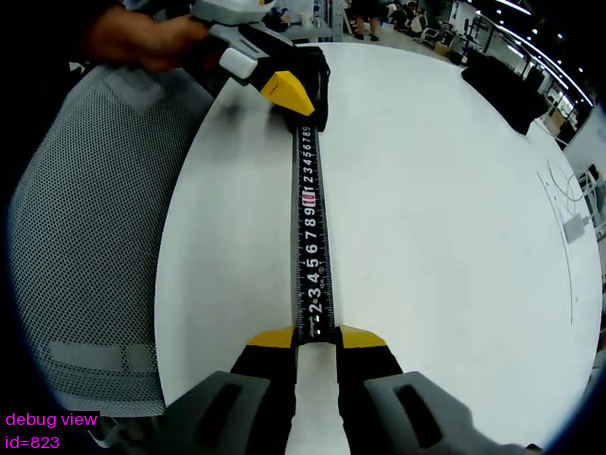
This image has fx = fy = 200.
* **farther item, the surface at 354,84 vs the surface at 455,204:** The surface at 354,84
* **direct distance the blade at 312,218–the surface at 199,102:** 28.2cm
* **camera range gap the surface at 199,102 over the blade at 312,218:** 9.3cm
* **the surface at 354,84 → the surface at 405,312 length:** 30.3cm
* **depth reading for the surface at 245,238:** 15.5cm
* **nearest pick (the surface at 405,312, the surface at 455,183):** The surface at 405,312
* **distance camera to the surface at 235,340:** 12.6cm
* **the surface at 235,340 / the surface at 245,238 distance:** 8.1cm
